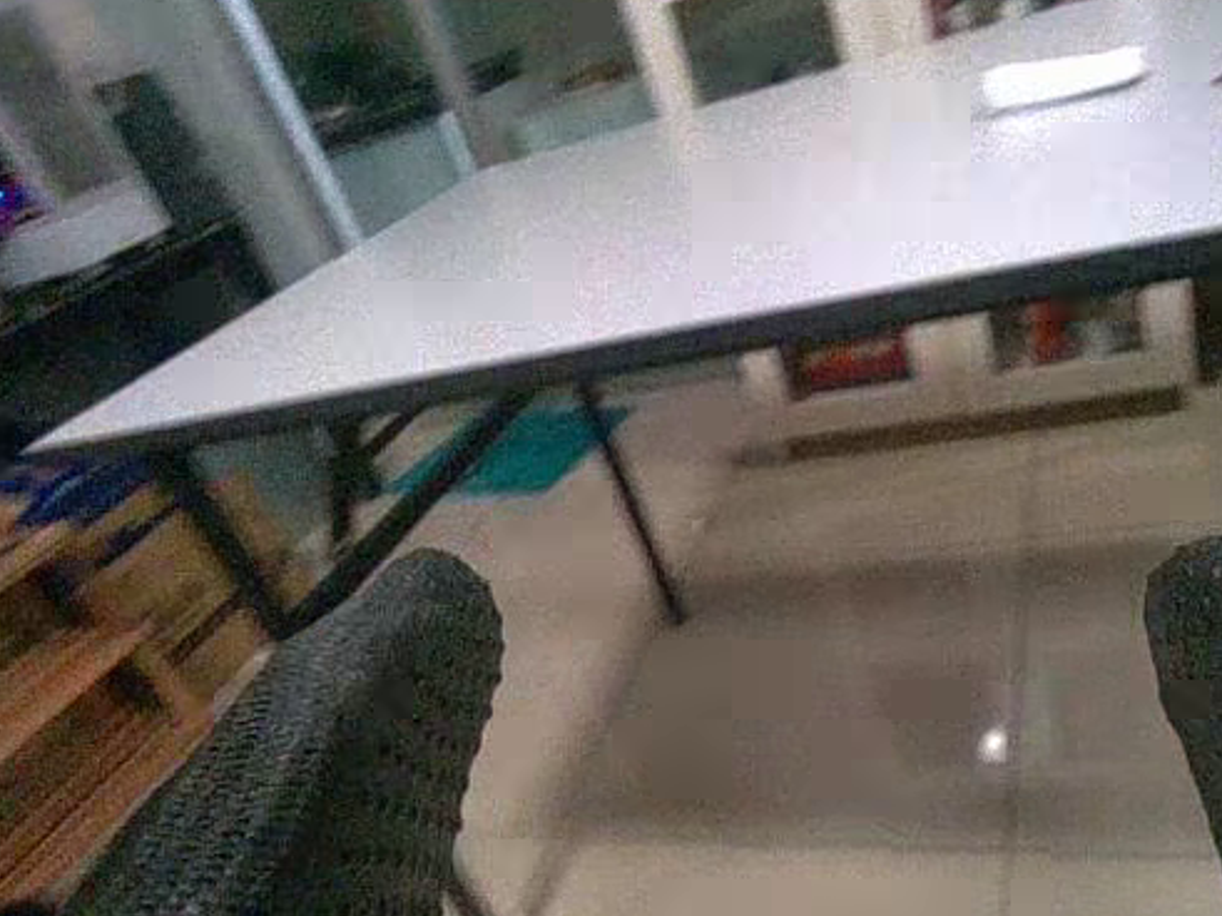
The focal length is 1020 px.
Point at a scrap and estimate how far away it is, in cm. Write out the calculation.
Pixel: (1061, 80)
Endpoints: (981, 94), (1145, 61)
Apparent size = sqrt((1145 - 981)**2 + (94 - 61)**2) = 167 px
Physical size ~ 10.4 cm
Depth = focal length * physical size / apparent size = 1020 * 10.4 / 167 = 63.5 cm
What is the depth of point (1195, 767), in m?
0.094
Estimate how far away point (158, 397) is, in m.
0.764
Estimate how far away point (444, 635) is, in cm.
9.0
